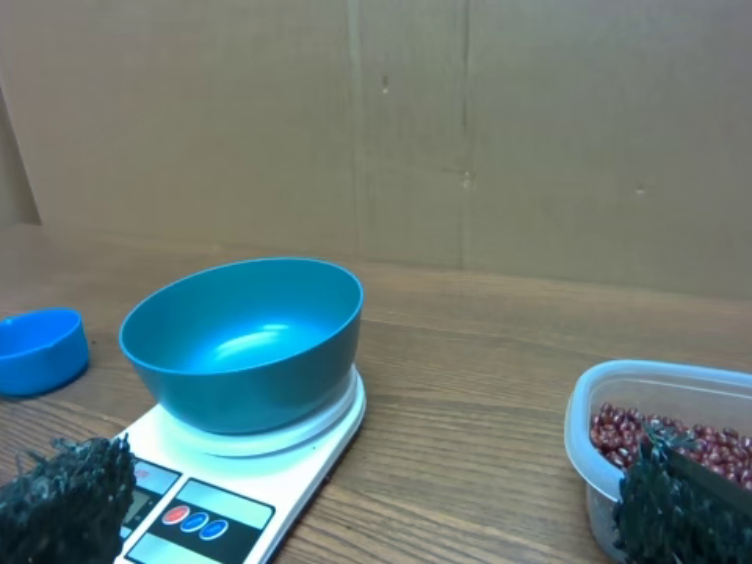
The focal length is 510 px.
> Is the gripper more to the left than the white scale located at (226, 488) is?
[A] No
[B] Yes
A
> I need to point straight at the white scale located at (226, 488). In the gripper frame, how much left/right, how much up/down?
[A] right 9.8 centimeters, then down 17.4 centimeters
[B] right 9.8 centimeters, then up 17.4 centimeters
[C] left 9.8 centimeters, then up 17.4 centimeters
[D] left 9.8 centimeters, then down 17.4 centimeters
D
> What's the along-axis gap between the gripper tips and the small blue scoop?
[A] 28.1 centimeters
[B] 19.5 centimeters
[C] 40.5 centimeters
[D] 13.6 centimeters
A
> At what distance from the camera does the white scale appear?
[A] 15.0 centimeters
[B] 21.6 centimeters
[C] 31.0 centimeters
C
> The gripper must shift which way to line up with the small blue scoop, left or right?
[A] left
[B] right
A
